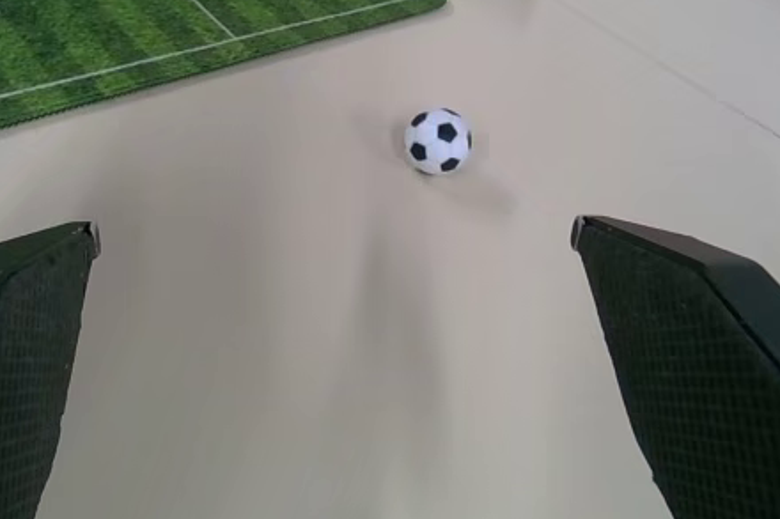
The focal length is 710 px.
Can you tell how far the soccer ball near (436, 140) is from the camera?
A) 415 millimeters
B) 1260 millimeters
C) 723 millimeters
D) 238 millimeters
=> D
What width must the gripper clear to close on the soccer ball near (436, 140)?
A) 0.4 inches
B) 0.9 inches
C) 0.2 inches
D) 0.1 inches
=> B
